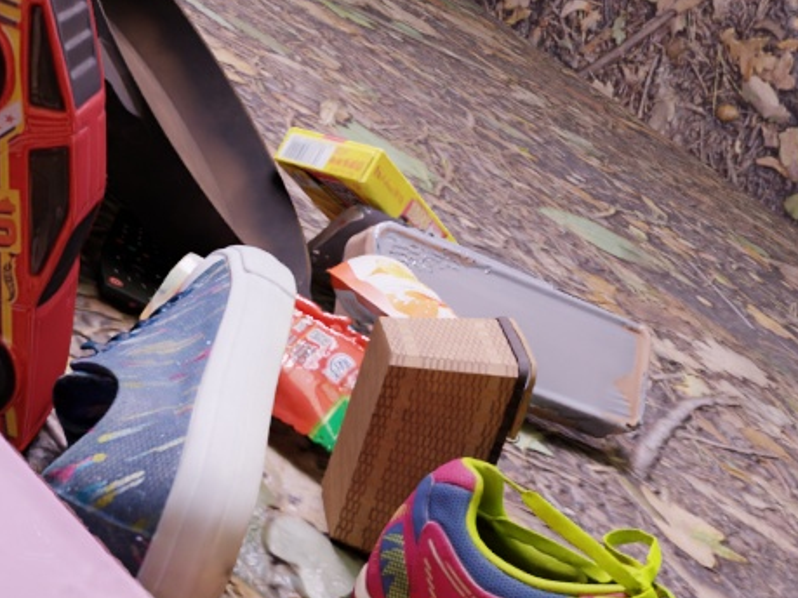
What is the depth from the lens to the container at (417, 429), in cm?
68.9
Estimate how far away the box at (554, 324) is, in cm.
96.7
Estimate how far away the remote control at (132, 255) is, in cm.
83.8
